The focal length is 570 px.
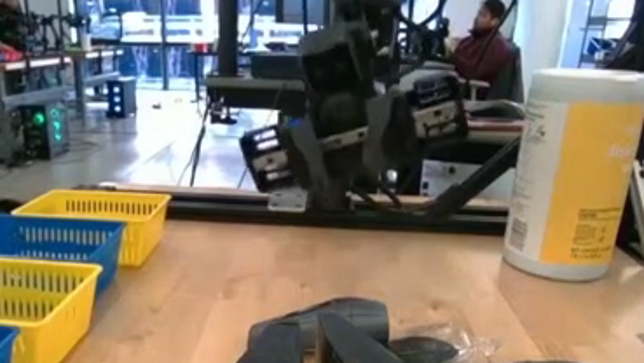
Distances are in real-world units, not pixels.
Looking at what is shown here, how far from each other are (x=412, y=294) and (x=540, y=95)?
0.781ft

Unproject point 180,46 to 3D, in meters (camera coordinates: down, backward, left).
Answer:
(-1.102, -4.635, 1.166)

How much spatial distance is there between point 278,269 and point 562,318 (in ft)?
0.894

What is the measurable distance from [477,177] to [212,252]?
1.165 feet

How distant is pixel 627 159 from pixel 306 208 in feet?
1.163

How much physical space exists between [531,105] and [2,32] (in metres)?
4.543

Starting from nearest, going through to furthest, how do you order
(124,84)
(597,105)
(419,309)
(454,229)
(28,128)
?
(419,309), (597,105), (454,229), (28,128), (124,84)

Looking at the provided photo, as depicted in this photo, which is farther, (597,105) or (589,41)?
(589,41)

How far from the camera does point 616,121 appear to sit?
583 millimetres

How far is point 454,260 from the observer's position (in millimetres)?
643

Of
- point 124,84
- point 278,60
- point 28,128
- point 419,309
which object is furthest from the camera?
point 124,84

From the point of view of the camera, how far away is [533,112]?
61.4 cm

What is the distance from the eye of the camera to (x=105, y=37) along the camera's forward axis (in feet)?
15.344

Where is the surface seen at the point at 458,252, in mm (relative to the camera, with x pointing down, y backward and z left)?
(83, -674, -155)

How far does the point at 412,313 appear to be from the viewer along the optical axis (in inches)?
20.27

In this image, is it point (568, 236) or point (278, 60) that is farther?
point (278, 60)

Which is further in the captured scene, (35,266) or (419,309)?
(419,309)

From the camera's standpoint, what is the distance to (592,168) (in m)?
0.591

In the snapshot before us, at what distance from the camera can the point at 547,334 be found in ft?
1.619

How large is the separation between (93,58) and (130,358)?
4.792 metres

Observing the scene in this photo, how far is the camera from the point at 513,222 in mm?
642

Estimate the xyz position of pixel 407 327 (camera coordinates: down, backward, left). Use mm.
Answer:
(127, -492, -73)

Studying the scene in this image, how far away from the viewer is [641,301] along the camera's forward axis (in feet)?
1.858
